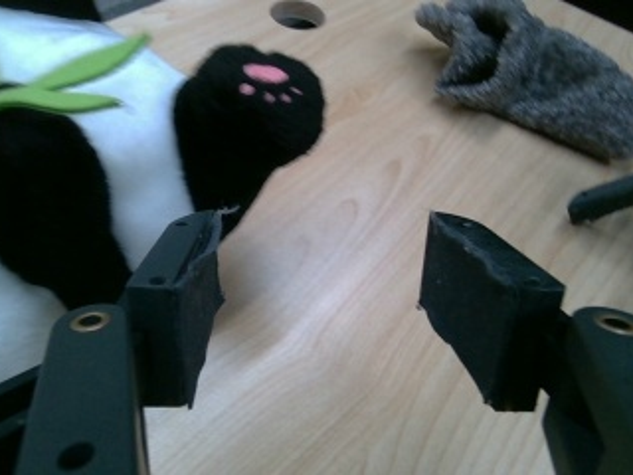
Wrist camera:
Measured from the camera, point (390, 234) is 10.1 inches away.
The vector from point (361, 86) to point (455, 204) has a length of 4.8 inches.
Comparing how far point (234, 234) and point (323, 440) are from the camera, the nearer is point (323, 440).
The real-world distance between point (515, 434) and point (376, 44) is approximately 12.0 inches.
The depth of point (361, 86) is 13.1 inches.
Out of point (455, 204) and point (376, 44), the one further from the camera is point (376, 44).
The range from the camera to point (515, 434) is 8.0 inches.
